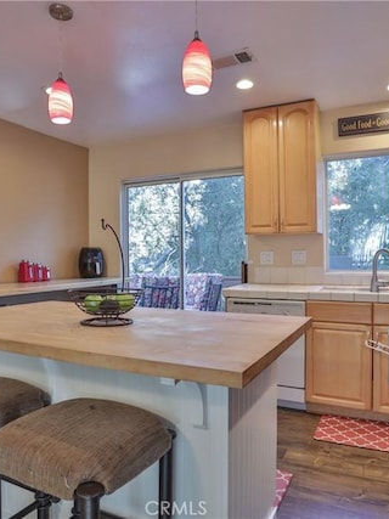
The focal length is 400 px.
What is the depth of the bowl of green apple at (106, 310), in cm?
158.5
